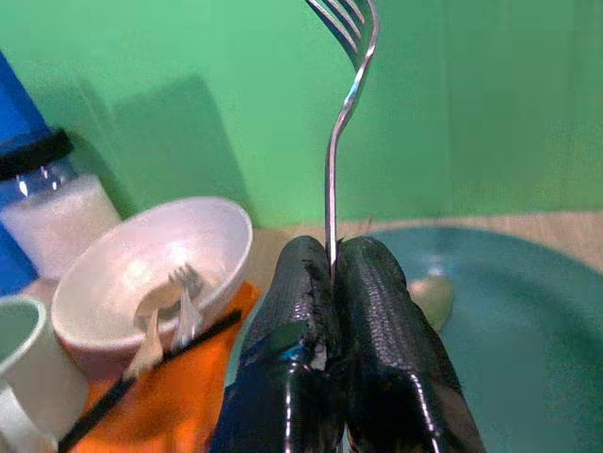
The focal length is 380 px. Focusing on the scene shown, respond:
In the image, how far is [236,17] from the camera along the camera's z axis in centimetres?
28.9

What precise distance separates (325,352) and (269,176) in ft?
1.014

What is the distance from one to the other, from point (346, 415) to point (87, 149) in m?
0.430

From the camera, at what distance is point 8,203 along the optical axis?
1.171 ft

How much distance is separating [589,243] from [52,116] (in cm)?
49.9

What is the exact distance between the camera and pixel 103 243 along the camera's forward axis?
320mm

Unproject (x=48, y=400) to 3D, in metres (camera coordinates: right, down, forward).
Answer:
(-0.148, 0.104, 0.222)

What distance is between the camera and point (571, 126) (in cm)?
26.2

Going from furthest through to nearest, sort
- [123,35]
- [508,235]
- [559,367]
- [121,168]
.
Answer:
[121,168] > [123,35] > [508,235] > [559,367]

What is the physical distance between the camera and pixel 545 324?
0.212 m

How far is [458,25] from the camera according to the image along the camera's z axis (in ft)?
0.813

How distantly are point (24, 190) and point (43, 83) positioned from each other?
108mm

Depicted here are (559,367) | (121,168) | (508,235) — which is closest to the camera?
(559,367)

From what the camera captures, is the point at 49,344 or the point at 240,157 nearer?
the point at 49,344

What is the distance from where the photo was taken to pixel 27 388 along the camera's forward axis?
21.3 cm

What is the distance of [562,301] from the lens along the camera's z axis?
0.699 feet

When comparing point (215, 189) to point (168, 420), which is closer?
point (168, 420)

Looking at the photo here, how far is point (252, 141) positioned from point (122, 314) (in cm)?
18.3

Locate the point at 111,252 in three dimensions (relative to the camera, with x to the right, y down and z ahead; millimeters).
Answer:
(-161, 25, 321)

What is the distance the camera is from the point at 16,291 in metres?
0.413

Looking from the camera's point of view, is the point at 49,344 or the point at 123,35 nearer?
the point at 49,344

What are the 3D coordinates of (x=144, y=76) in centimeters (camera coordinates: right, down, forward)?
(-14.1, -13.0, 34.1)

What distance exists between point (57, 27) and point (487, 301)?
0.414m
